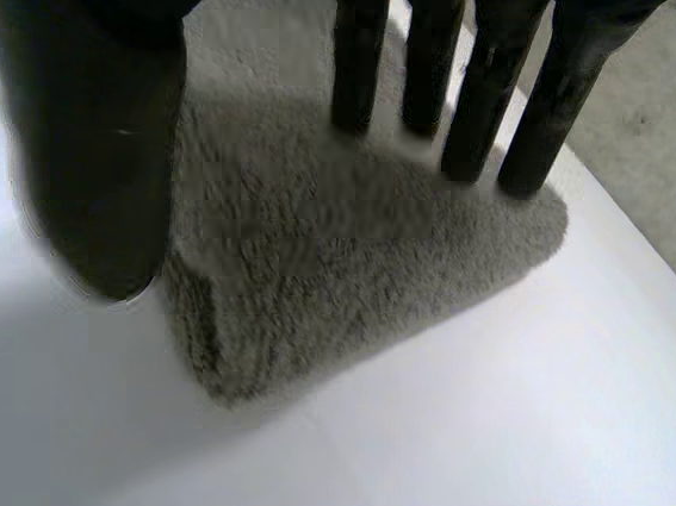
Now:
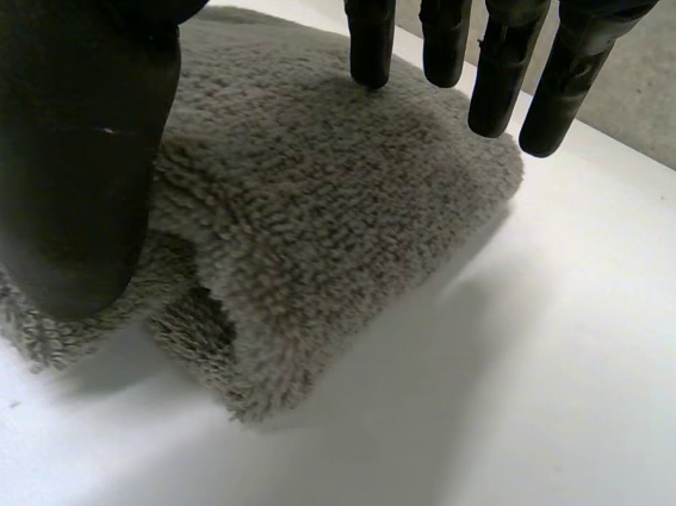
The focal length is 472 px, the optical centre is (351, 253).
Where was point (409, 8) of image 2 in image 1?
out of view
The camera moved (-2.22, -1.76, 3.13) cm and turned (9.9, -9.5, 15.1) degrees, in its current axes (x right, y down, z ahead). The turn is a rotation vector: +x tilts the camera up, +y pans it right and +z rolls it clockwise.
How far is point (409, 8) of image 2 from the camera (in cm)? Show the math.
In image 1: out of view, so can't triangulate
Estimated depth ≈ 68.5 cm
